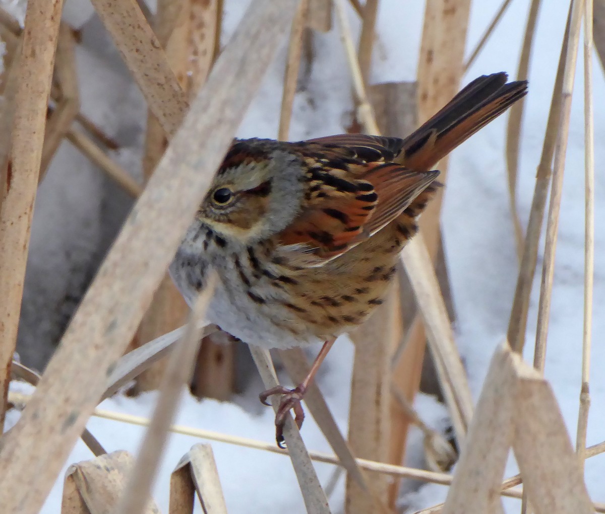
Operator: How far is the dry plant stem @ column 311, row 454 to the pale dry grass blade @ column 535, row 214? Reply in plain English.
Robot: Roughly 0.104 meters.
